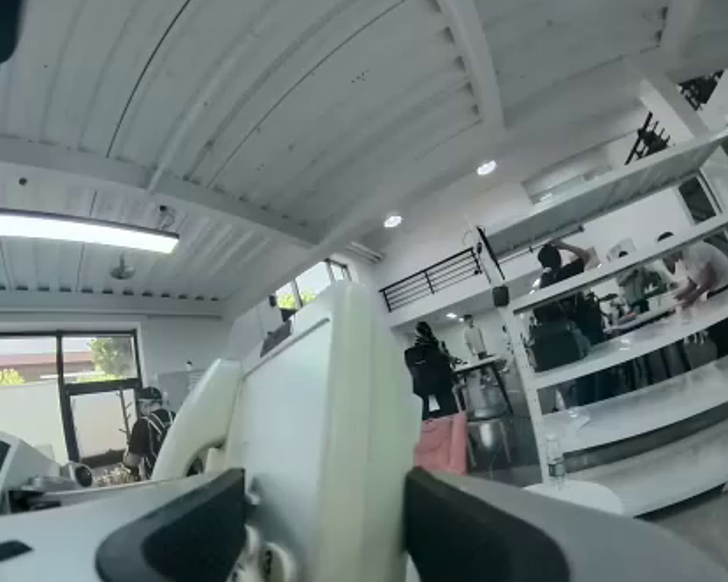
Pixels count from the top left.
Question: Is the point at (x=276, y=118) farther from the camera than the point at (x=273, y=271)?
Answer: nope

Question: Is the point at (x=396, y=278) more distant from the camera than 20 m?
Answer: nope

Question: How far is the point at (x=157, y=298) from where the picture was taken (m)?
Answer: 2.72 m

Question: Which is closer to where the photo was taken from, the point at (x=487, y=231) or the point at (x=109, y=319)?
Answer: the point at (x=487, y=231)

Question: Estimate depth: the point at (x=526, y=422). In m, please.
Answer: 2.52 m

